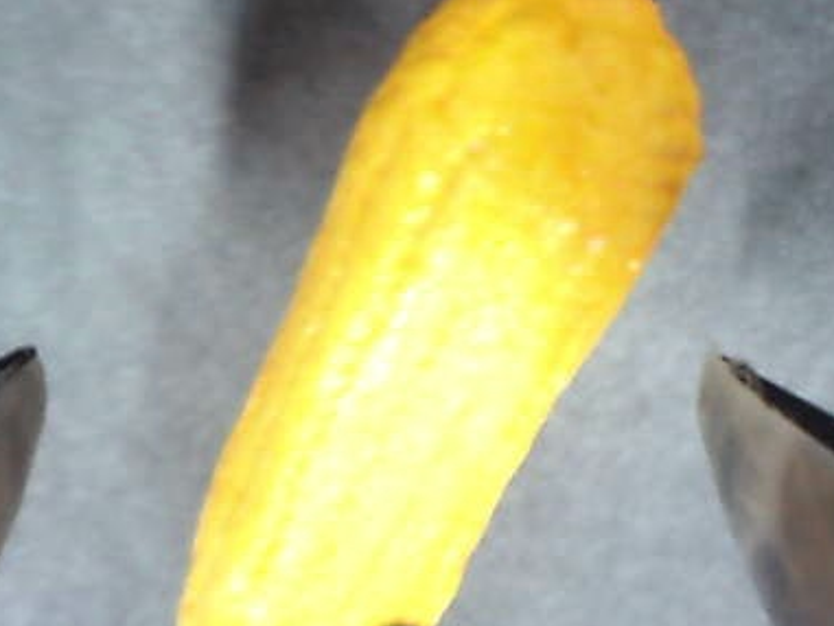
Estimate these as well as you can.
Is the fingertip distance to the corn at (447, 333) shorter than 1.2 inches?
Yes.
